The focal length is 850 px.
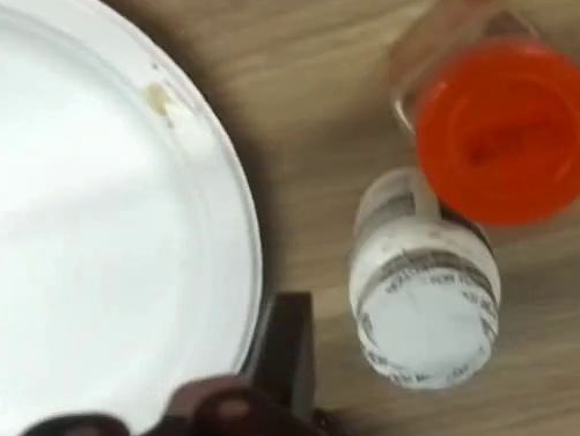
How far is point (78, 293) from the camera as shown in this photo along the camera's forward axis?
0.333 meters

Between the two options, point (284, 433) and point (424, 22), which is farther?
point (424, 22)

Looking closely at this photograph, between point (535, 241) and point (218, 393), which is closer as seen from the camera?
point (218, 393)

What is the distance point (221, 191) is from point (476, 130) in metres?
0.125

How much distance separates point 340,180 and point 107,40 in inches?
3.67

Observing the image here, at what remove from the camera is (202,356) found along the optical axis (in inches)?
12.70

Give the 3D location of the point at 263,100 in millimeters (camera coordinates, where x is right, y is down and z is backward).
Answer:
(-9, -41, -301)

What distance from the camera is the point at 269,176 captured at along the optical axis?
31.2 cm

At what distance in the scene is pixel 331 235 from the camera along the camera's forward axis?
1.042 feet

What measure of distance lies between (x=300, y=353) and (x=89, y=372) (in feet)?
0.748

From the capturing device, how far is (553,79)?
182 mm

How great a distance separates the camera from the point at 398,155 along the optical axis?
304mm

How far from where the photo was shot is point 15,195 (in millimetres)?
321

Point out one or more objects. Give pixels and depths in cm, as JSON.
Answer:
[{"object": "red-lidded spice bottle", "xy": [512, 132], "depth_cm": 18.7}, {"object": "small white bottle", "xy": [428, 322], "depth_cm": 23.0}]

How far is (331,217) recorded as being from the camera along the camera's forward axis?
315 millimetres

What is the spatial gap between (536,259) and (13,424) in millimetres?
217

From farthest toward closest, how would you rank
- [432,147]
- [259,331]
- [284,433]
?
1. [259,331]
2. [432,147]
3. [284,433]

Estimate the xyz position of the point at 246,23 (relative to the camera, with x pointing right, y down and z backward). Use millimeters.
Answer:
(-15, -66, -292)
